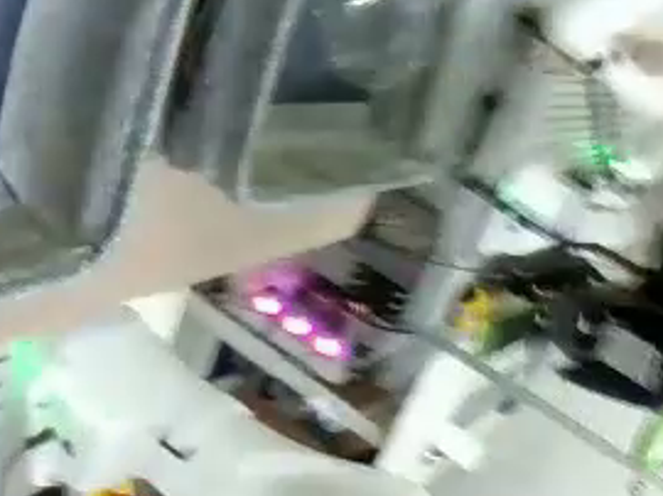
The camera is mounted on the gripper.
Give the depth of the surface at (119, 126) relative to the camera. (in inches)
Somewhere near 18 inches.

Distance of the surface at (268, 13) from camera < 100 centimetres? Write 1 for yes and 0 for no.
1

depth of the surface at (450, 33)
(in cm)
The depth is 72 centimetres.

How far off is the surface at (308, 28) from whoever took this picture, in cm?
Looks like 63 centimetres.

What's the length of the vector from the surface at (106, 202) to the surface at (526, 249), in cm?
Roughly 153 centimetres in a straight line.

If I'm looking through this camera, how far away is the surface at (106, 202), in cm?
Maybe 47 centimetres.

